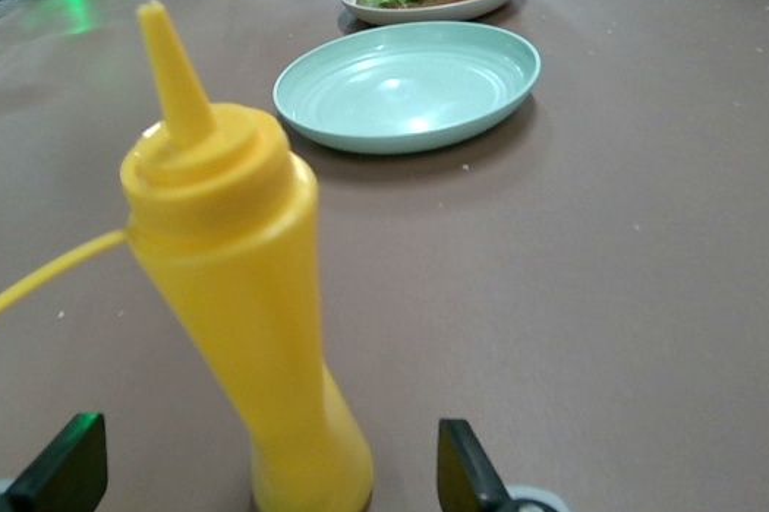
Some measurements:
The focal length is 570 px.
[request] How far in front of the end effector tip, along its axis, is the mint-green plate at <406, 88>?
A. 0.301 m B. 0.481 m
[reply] A
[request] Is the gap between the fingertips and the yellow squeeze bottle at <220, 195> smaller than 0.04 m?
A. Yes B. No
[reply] B
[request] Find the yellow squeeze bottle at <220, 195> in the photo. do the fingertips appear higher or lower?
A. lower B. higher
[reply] A
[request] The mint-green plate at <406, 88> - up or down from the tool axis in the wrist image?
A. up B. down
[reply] A
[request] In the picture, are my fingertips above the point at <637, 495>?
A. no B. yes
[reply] B
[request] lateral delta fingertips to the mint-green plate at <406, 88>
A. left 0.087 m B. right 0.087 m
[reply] B
